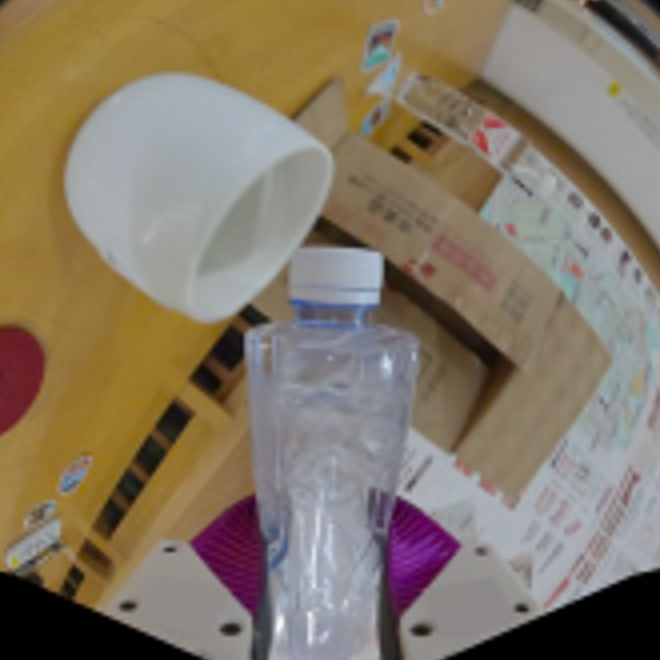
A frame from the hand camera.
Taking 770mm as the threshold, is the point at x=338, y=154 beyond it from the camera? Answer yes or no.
No.
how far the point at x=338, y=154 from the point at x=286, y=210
226mm.
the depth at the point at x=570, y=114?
507mm.
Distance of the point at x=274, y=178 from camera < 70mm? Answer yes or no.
No.
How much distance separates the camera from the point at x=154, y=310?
273mm.
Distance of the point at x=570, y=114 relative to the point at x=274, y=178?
787mm.
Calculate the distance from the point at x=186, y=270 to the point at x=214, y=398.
447mm.
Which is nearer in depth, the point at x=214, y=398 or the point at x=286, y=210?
The point at x=286, y=210.
